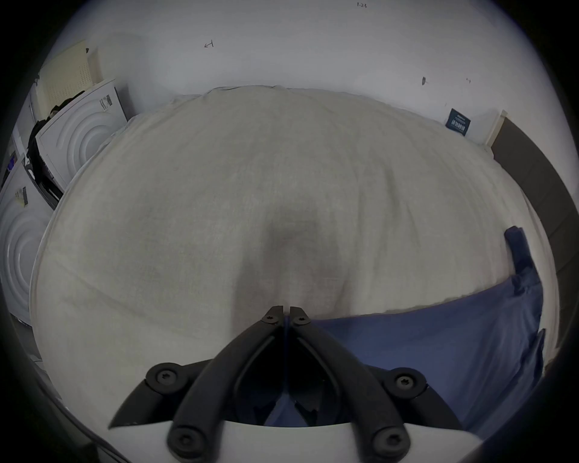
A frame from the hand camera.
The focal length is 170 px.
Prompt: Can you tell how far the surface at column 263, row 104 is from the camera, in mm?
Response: The depth is 360mm.

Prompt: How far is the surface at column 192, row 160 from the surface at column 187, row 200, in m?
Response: Roughly 0.088m.

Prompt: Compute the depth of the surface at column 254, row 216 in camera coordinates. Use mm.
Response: It's about 159mm away.

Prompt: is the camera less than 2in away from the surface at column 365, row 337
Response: no

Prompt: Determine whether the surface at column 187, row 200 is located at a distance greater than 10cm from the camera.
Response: yes

